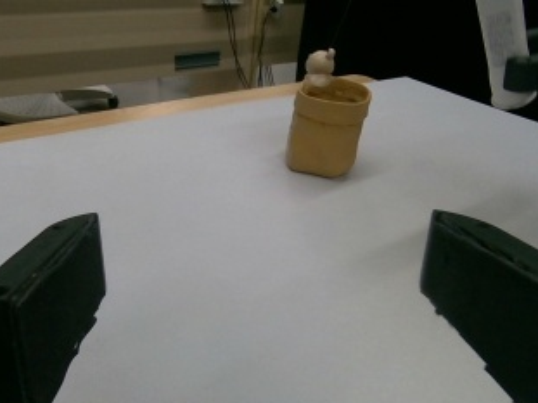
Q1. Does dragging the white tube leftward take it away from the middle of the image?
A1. no

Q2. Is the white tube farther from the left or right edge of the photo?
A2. left

